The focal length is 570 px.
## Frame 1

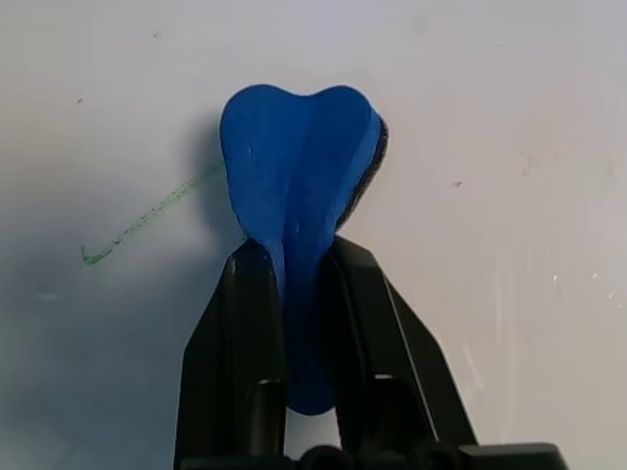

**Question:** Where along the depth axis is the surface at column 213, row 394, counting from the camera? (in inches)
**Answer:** 3.3

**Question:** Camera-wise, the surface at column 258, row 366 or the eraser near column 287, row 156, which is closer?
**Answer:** surface at column 258, row 366

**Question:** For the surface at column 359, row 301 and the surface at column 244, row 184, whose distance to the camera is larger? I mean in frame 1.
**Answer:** surface at column 244, row 184

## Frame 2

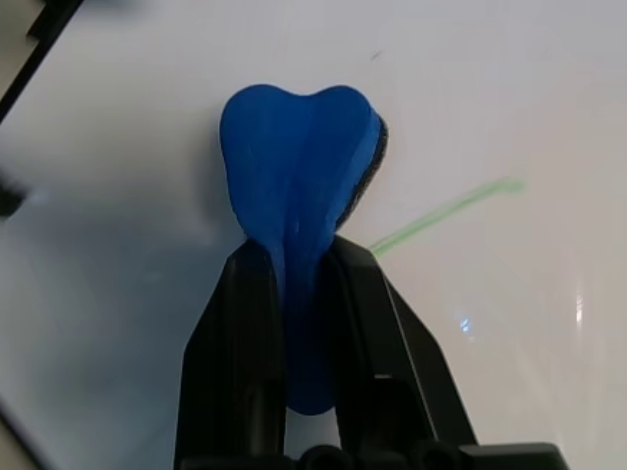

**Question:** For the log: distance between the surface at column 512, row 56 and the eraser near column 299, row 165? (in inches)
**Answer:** 3.5

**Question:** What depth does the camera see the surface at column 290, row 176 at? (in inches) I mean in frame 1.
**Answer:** 5.2

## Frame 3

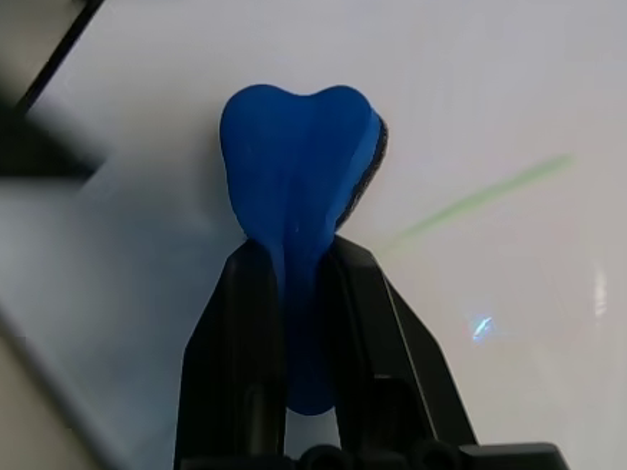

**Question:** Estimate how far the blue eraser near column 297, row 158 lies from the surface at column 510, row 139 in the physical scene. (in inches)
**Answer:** 2.9

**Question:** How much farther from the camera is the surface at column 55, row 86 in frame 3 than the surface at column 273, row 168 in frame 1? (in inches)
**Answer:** 2.0

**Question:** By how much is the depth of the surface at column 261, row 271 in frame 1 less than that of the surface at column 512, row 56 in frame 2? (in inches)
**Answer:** 2.6

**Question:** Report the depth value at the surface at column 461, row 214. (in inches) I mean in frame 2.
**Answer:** 6.7

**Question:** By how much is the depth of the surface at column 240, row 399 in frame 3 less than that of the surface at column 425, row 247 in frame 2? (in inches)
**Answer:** 3.5

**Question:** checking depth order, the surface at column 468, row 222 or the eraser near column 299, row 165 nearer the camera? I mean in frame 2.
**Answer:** eraser near column 299, row 165

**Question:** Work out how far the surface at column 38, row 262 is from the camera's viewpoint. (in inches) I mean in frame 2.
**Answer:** 7.0

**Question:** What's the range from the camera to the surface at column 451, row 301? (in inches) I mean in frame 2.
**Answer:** 6.5

